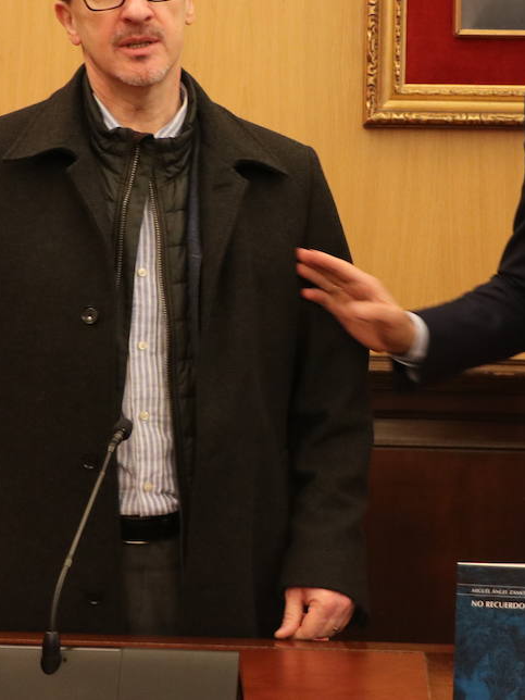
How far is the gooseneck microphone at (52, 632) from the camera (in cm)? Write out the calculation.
Edge pixels: (120, 419), (43, 674)
Physical span parallel to the image plane ≈ 24.8 cm
Span in pixels = √((120 - 43)² + (674 - 419)²) = 266 px
Focal length ≈ 1470 px
Distance = focal length × physical span / span in pixels = 1470 × 24.8 / 266 = 137.1 cm
